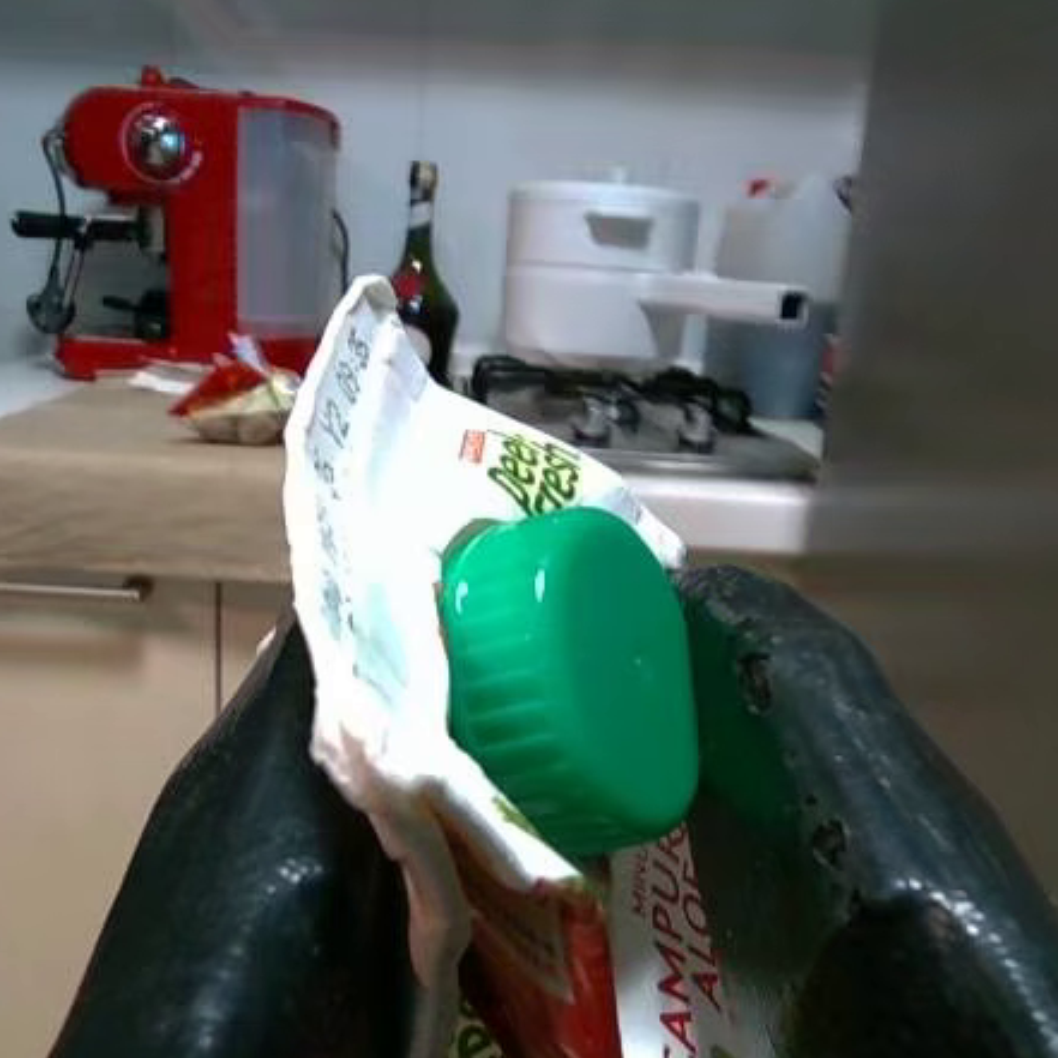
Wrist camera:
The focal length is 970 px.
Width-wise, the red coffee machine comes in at 33.0 cm.
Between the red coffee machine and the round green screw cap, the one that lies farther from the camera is the red coffee machine.
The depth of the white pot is 88.2 cm.
